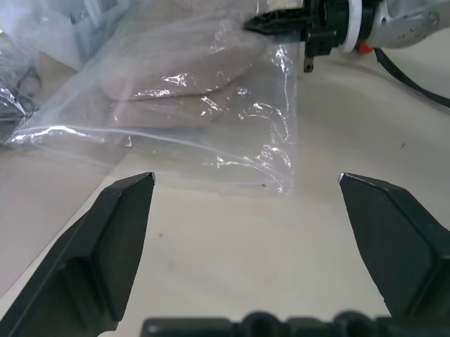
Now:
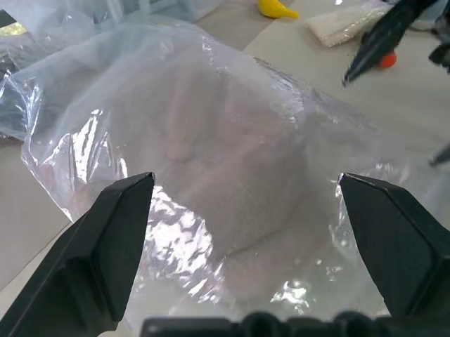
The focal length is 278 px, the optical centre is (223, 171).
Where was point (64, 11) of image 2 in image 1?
[40, 13]
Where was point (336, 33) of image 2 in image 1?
hidden
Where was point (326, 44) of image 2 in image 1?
hidden
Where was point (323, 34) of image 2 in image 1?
hidden
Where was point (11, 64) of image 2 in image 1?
out of view
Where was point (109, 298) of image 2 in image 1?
on the gripper
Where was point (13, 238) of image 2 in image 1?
[7, 243]
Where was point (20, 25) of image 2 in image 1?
out of view
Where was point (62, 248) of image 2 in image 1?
on the gripper
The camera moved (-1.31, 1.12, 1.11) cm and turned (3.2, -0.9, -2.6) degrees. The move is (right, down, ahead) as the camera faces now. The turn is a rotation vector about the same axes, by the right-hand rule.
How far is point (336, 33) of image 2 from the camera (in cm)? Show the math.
In image 1: hidden, so can't triangulate
Depth by eye ≈ 41.1 cm
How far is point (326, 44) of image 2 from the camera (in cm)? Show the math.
In image 1: hidden, so can't triangulate
Depth by eye ≈ 41.0 cm
